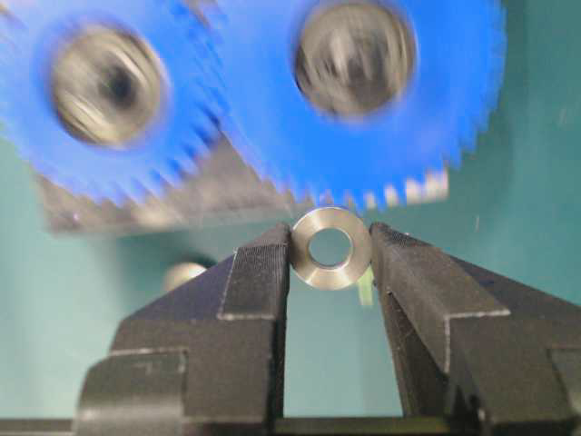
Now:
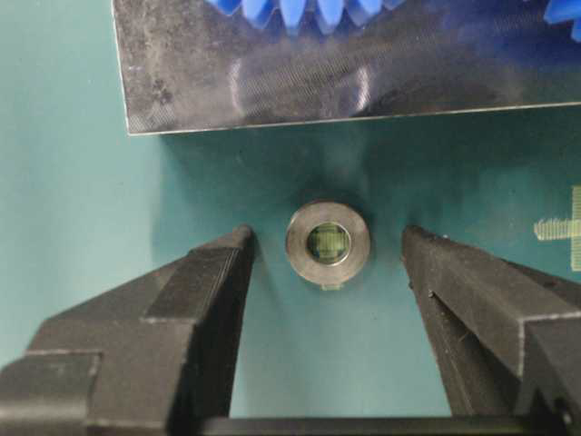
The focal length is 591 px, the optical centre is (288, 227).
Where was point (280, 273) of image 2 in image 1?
hidden
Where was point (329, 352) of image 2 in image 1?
hidden
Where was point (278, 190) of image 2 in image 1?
[156, 256]
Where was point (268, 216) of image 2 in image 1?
[151, 274]
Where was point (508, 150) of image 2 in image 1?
hidden
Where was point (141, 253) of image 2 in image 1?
[67, 302]
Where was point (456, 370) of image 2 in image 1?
on the gripper
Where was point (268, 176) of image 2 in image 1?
[148, 248]
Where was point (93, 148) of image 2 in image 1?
[31, 234]
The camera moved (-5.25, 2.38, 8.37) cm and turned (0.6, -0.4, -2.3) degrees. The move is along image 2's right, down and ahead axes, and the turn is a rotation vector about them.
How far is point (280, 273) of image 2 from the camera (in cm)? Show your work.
Same point in image 1: hidden, so can't triangulate
Depth by eye ~ 17.6 cm
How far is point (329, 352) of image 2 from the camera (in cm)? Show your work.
Same point in image 1: hidden, so can't triangulate
Depth by eye ~ 18.2 cm
